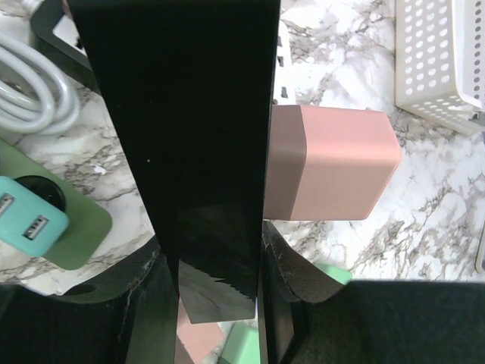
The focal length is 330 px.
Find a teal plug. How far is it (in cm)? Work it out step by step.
Location: (6, 210)
Edges: (0, 239), (31, 192)
Apparent size = sqrt((31 - 0)^2 + (239 - 192)^2) = 56 px
True size: about 2.5 cm
Depth = focal length * true size / apparent size = 330 * 2.5 / 56 = 14.7 cm
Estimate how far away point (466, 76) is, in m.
0.56
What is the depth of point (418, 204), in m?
0.47
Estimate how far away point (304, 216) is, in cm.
12.6
